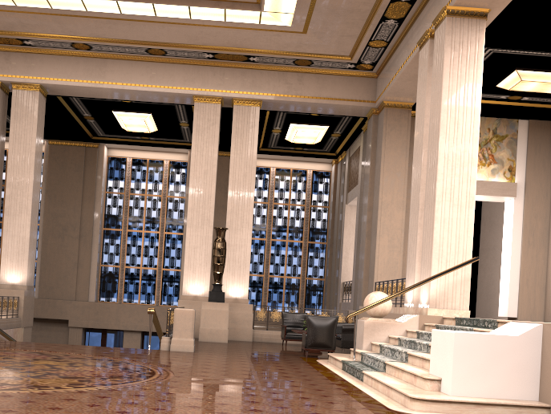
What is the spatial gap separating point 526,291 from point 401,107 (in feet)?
19.4

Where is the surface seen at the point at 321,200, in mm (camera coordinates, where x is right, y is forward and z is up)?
(1681, 26398, 233)

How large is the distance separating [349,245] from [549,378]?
54.3 feet

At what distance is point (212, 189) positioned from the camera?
18.8 metres

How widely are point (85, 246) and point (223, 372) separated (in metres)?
16.6

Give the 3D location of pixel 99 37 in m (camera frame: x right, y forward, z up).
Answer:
(-4.37, 17.97, 4.16)

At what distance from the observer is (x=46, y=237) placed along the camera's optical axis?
81.7ft

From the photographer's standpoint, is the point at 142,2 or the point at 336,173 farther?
the point at 336,173

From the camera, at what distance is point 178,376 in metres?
8.69

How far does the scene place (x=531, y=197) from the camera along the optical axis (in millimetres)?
19299

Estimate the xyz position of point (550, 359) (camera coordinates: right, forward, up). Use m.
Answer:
(2.79, 7.14, -1.54)

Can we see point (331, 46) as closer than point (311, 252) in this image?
Yes

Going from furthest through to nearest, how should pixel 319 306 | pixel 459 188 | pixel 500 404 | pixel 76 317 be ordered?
1. pixel 319 306
2. pixel 76 317
3. pixel 459 188
4. pixel 500 404

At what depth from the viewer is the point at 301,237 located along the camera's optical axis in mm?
26161

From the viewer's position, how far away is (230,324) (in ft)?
59.2

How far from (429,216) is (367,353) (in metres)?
2.98

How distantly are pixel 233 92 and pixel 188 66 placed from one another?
1.36 metres

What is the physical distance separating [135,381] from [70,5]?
10796 millimetres

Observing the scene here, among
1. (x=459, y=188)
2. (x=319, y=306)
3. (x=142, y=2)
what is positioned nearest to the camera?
(x=459, y=188)

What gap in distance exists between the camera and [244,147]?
18965 millimetres

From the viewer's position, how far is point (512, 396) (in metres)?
7.28

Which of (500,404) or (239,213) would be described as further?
(239,213)

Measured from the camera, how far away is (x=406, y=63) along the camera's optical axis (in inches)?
632
